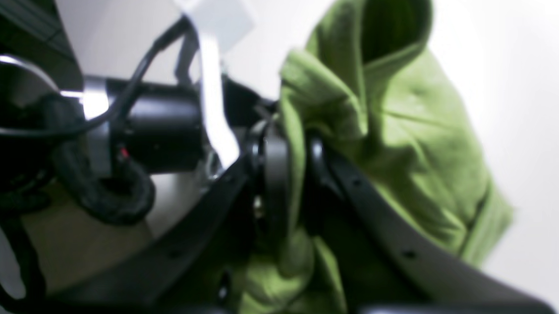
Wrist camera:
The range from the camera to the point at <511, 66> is 23 cm.
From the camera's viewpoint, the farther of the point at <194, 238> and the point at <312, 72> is the point at <312, 72>.
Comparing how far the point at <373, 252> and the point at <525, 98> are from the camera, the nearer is the point at <373, 252>.
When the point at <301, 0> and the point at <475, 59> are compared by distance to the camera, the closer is the point at <475, 59>.
